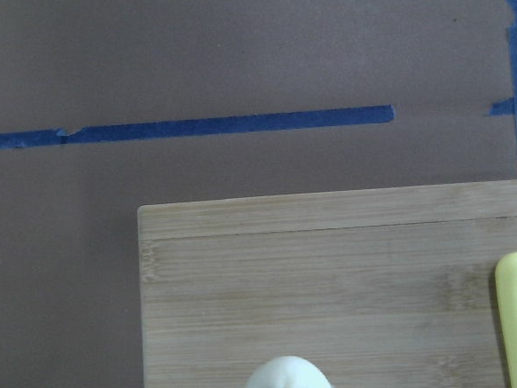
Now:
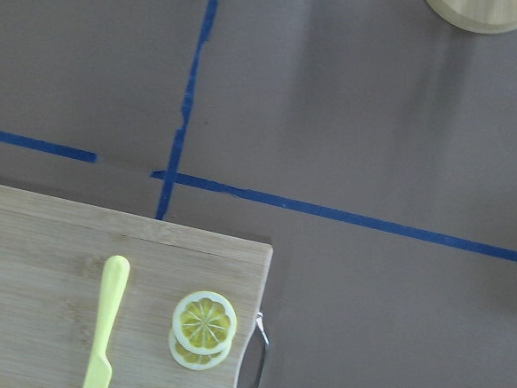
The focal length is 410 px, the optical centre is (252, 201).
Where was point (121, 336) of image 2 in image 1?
out of view
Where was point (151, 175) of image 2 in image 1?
[491, 112]
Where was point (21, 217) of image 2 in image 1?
[318, 235]
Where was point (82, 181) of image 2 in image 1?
[383, 155]
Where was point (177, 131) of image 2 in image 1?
[511, 31]
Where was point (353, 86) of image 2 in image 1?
out of view
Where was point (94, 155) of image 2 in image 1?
[389, 109]
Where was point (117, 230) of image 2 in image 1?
[487, 211]
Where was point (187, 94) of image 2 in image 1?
out of view
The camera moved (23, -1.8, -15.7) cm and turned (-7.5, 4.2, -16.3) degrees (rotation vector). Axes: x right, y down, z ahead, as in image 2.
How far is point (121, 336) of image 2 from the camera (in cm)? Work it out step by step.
Same point in image 1: out of view, so can't triangulate
Depth by eye: about 38.2 cm
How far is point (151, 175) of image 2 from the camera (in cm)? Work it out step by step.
Same point in image 1: (491, 112)
Lens distortion: small
Corrected for the turn = (491, 112) rotated by (7.5, -4.2, 16.3) degrees = (480, 126)
Shift in x = 480 - 151 = 329 px
Pixels from centre = 480 - 252 = 228 px
Depth = (focal length * move right - pixels from centre * move ahead) / shift = (410 * 23 - 228 * (-15.7)) / 329 = (9430 - (-3579.6)) / 329 = 13009.6 / 329 = 39.5 cm
